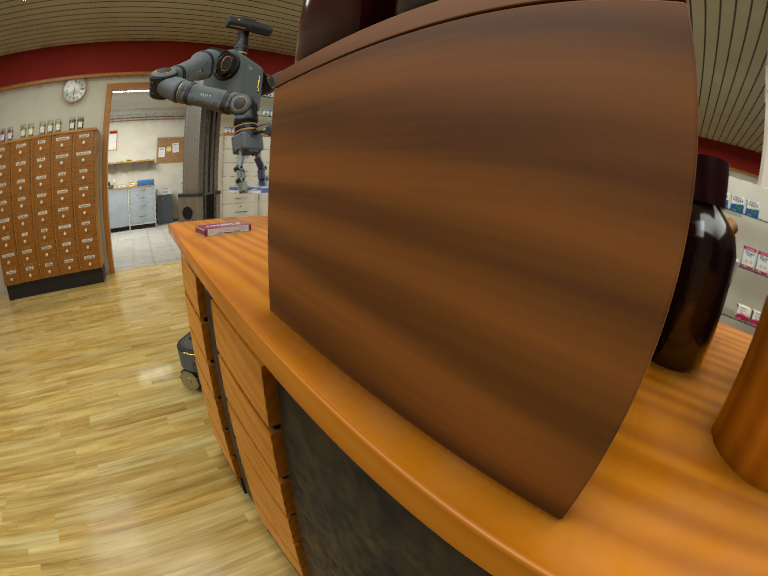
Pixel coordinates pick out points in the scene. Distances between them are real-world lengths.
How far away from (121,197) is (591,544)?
7563 millimetres

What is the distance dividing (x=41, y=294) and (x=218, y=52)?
3330mm

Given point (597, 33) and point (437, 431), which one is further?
point (437, 431)

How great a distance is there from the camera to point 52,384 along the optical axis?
1.15m

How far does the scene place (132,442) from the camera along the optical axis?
1012 millimetres

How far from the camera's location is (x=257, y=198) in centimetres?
348.4

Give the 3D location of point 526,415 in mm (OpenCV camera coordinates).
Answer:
(60, 54, 125)

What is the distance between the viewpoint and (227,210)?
328.9 centimetres

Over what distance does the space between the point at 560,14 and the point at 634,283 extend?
101mm

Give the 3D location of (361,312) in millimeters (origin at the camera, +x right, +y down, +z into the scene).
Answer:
(-14, 15, 202)

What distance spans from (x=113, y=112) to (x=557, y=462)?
326.47 inches

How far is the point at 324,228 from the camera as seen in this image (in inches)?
8.61

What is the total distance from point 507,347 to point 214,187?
5.020 feet

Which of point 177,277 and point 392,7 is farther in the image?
point 177,277

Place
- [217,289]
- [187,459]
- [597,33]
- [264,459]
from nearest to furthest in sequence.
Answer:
[597,33] → [217,289] → [264,459] → [187,459]

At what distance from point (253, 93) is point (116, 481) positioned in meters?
1.65

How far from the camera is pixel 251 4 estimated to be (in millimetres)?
2031

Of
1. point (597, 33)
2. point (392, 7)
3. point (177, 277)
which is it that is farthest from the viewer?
point (177, 277)

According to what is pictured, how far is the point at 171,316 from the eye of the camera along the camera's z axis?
84.89 inches

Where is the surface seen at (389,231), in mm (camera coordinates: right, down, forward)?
(3, -29, 172)

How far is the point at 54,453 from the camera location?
2.567 ft

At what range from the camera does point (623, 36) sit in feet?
0.22

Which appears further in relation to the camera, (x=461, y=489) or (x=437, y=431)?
(x=437, y=431)
